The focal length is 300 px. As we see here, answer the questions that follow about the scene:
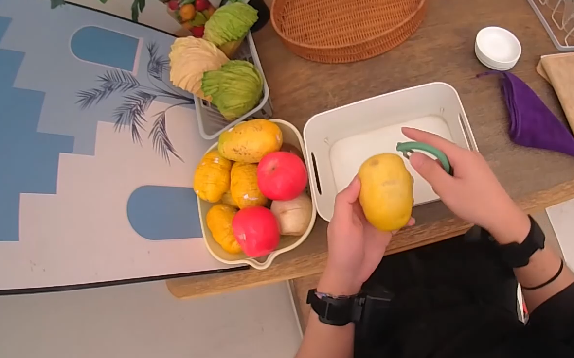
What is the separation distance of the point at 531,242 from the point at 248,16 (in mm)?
605

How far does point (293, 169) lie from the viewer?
431 mm

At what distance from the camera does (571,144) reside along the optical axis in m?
0.340

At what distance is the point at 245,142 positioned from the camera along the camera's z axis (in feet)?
1.527

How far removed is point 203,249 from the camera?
50.2cm

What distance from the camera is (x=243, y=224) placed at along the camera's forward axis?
0.444 m

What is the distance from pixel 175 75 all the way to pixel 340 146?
346 millimetres

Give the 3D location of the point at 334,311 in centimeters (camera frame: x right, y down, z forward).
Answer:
(5.1, 15.7, 32.9)

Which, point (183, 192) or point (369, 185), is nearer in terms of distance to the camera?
point (369, 185)

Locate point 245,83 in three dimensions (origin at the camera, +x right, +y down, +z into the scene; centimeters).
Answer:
(-7.5, -15.6, 48.0)

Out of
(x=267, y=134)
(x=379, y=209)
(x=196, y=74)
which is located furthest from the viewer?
(x=196, y=74)

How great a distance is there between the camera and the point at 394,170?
0.309m

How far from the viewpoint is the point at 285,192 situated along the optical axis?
438 mm

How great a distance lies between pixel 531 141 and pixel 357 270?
377mm

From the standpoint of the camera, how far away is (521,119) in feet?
1.264

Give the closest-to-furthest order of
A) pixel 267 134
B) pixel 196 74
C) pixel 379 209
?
1. pixel 379 209
2. pixel 267 134
3. pixel 196 74

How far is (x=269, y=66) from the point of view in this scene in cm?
65.4

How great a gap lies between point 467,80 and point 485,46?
0.079 meters

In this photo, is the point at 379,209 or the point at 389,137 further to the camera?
the point at 389,137

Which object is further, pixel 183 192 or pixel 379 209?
pixel 183 192

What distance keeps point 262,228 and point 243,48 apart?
0.487 metres

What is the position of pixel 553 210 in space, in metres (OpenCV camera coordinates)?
(1.123, 0.113, 0.904)

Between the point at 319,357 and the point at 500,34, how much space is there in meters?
0.625
